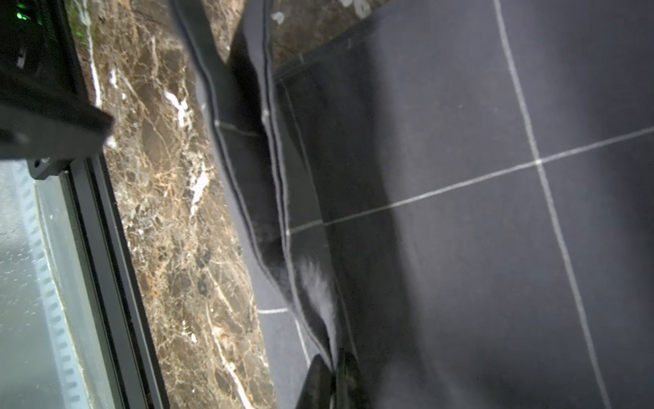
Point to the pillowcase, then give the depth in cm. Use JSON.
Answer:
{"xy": [481, 180], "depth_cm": 8.7}

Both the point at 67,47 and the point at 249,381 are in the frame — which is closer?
the point at 249,381

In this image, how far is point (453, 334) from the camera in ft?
0.311

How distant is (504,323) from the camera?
0.087 metres

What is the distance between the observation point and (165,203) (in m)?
0.169

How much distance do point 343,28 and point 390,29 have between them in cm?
2.5

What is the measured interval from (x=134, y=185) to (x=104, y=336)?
11.7 cm

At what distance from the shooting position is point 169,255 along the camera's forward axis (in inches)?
6.66

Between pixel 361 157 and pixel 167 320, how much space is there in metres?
0.169

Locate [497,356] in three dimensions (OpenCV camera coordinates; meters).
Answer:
(0.062, 0.051, 0.089)

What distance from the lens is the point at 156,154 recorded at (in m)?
0.171

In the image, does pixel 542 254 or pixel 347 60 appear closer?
pixel 542 254

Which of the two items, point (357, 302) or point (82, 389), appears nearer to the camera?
point (357, 302)

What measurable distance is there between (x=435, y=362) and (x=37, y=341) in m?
0.346

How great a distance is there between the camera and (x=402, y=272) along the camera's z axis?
0.330 ft

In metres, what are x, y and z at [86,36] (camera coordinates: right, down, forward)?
(-0.181, -0.117, 0.199)

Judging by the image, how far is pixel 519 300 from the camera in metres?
0.085

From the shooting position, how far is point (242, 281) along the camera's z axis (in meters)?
0.144
